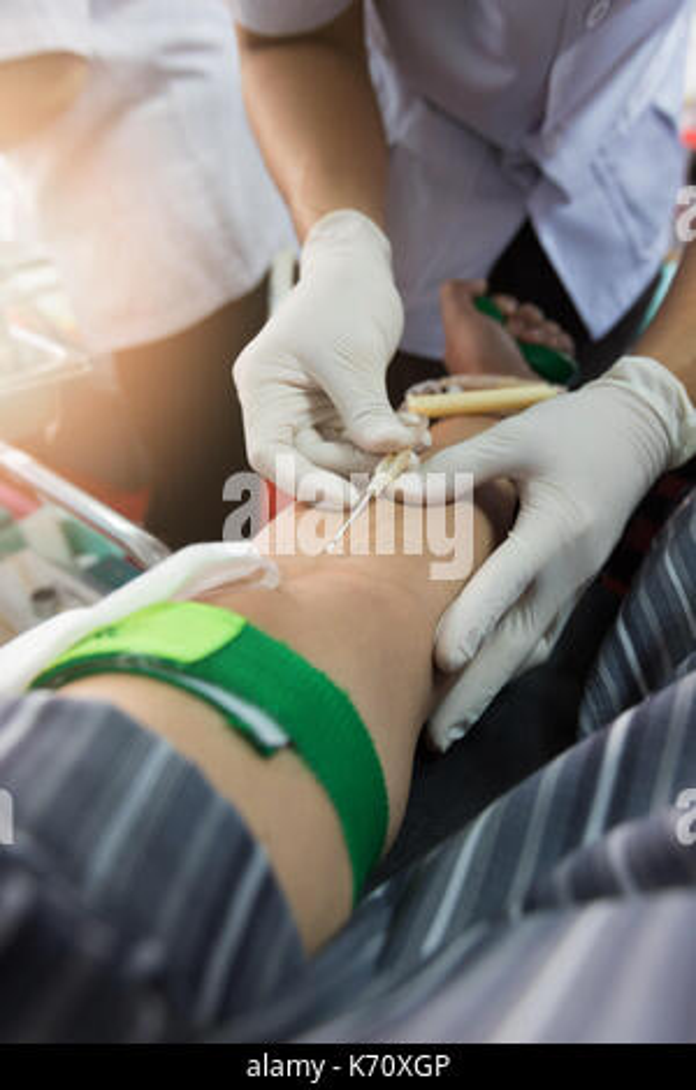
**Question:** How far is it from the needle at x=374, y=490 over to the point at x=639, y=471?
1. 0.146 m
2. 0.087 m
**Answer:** 1

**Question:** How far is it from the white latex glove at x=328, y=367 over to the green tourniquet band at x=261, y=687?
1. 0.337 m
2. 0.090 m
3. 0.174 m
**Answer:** 3

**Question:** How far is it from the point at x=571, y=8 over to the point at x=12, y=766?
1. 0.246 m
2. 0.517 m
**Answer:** 2

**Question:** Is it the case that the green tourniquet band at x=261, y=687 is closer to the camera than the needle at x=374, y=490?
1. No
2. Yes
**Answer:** 2

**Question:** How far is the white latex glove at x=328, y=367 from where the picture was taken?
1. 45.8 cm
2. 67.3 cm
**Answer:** 1

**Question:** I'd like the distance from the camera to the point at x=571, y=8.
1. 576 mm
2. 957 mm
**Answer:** 1

